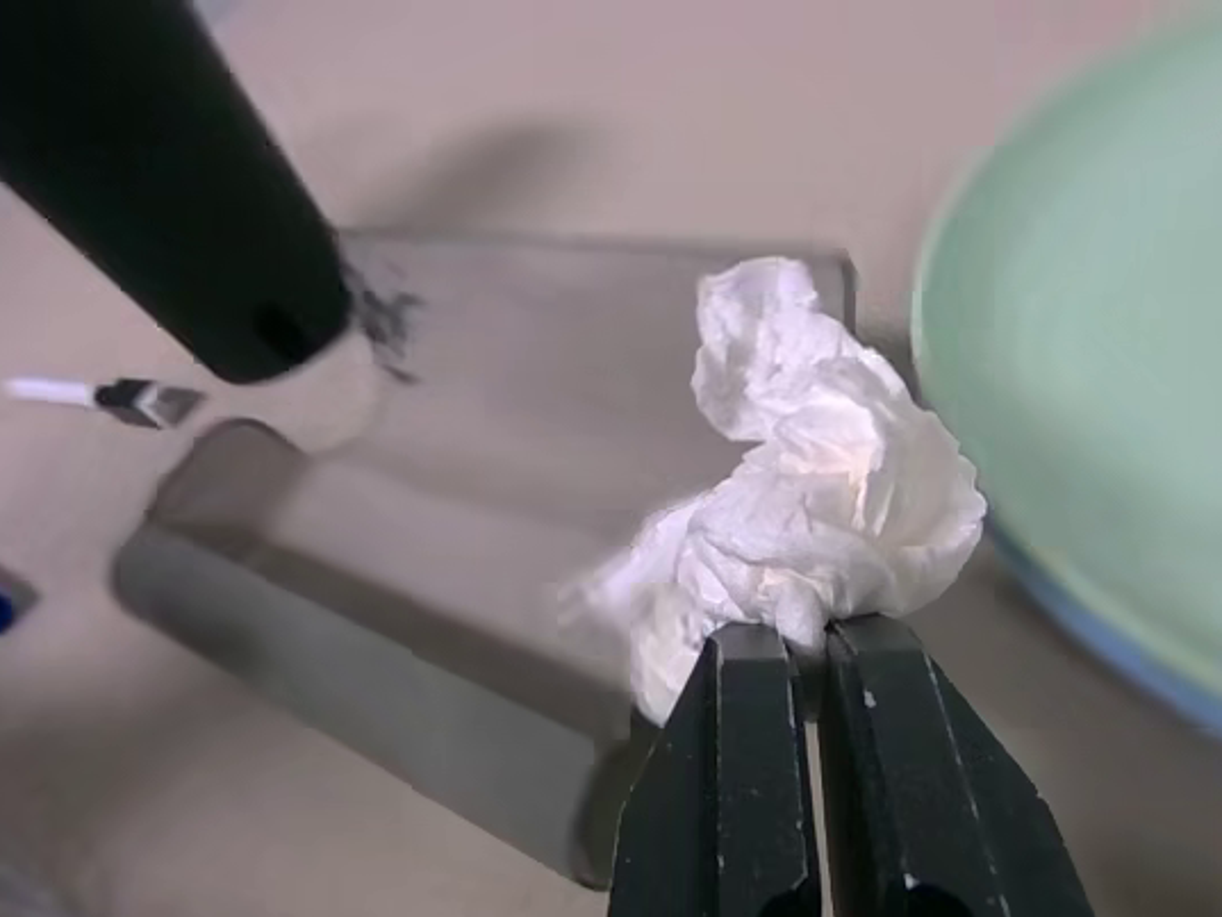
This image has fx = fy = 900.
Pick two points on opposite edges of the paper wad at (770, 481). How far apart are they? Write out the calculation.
Actual size ≈ 5.1 cm
Opposite edges: (606, 629), (893, 373)
Size in pixels = √((893 - 606)² + (629 - 373)²) = 385 px
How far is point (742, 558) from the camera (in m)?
0.101
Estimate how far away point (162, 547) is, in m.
0.197
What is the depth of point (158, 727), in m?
0.204
